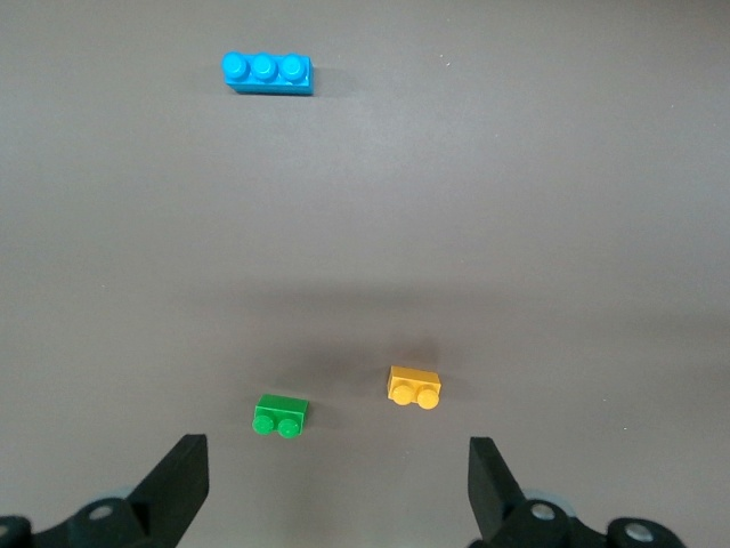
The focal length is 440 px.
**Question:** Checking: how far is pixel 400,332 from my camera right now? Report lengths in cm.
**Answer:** 57.9 cm

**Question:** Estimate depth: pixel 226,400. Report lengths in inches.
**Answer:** 23.5 in

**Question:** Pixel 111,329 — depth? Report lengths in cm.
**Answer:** 57.9 cm

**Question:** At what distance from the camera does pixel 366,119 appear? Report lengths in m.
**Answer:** 0.531 m

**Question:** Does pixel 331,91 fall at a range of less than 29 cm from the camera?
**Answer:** No

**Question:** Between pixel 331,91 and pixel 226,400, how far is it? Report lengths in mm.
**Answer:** 421 mm

